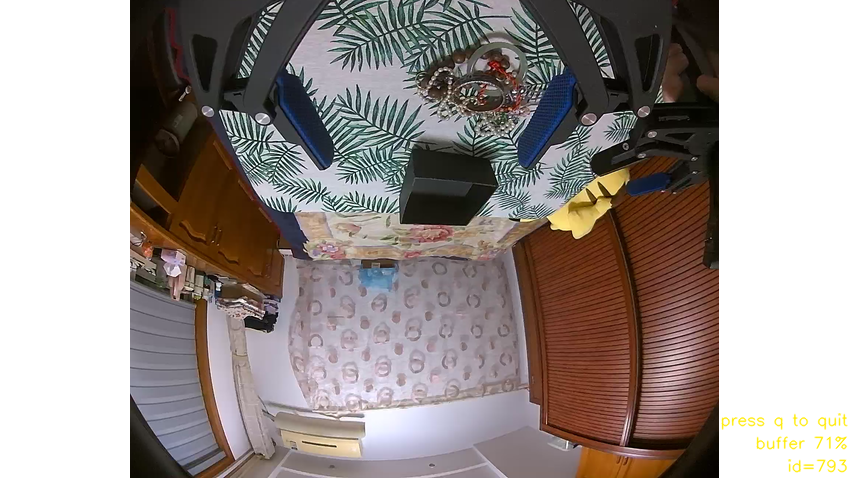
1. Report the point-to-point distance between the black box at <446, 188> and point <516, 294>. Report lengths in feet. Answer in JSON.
{"estimate_ft": 7.6}
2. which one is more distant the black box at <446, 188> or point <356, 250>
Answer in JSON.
{"estimate": "point <356, 250>"}
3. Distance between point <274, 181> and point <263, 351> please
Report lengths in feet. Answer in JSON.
{"estimate_ft": 7.3}
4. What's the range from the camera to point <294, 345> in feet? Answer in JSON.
{"estimate_ft": 5.5}
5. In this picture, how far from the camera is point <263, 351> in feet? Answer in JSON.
{"estimate_ft": 5.1}
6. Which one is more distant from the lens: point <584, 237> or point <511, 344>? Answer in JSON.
{"estimate": "point <511, 344>"}
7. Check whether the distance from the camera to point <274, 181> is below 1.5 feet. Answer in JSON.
{"estimate": true}
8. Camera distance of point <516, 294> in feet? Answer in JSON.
{"estimate_ft": 7.7}
